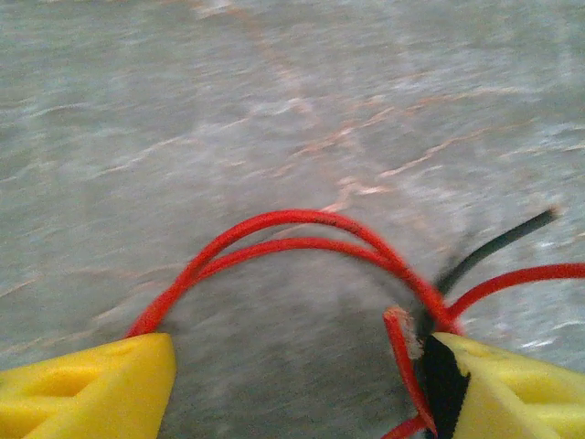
### How far do you reckon the point at (421,293) is from the point at (118,323), in cm?
8.6 cm

### Can you tell me whether the point at (51,392) or the point at (118,323) is closer to the camera?
the point at (51,392)

### The point at (209,76) is less than 4.9 cm from camera, true?
nope

### the depth at the point at (121,209), in cm?
9.8 cm

### Guess how far the point at (102,167) is from the lens. Give it in cm.
9.8 cm

